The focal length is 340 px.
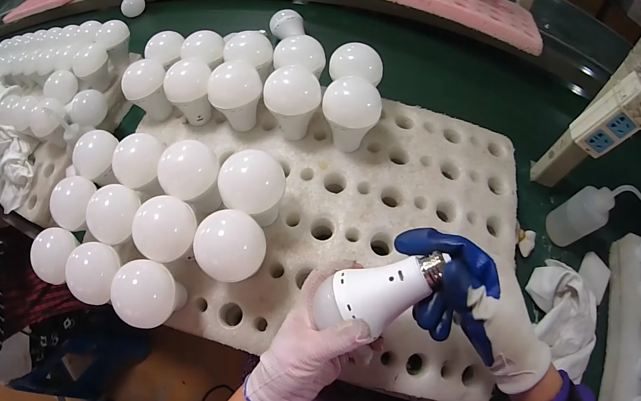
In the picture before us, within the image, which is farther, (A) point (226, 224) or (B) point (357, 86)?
(B) point (357, 86)

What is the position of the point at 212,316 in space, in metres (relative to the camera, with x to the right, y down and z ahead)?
(-0.117, 0.124, 0.336)

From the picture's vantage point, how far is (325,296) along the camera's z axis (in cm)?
26.5

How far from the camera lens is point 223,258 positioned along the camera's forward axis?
0.28 m

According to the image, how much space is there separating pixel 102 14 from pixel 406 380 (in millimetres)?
1310

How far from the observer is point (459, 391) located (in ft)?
0.99

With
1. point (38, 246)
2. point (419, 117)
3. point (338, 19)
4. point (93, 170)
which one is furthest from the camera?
point (338, 19)

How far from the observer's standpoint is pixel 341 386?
1.370 feet

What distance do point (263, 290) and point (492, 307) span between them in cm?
23.1

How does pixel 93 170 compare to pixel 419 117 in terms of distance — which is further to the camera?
pixel 419 117

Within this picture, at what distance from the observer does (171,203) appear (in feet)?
1.00

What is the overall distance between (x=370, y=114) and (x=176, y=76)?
239mm

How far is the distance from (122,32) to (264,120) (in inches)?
13.35

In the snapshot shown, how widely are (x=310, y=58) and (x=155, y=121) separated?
0.804ft

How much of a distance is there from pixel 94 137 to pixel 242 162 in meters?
0.21

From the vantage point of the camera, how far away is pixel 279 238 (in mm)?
372

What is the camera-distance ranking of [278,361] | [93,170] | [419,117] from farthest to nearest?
[419,117], [93,170], [278,361]

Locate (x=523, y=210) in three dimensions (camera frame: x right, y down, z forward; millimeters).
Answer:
(330, 6, 478)

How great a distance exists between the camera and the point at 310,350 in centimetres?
23.8

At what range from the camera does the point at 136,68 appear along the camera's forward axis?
39.2 centimetres

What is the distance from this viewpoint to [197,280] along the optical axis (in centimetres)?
35.0

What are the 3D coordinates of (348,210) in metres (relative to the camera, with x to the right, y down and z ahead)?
(0.031, 0.011, 0.385)
